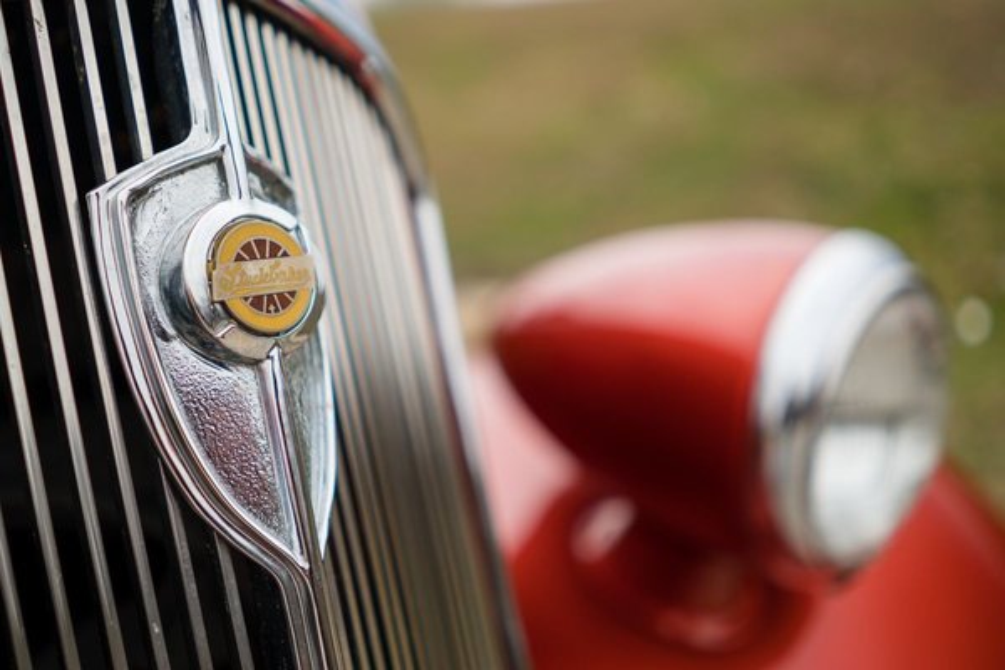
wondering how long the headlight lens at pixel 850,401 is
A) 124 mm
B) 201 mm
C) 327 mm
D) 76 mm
B)
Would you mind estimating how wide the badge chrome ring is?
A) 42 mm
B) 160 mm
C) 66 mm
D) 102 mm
C)
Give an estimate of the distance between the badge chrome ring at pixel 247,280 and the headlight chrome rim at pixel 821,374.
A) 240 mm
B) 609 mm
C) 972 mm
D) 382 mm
D)
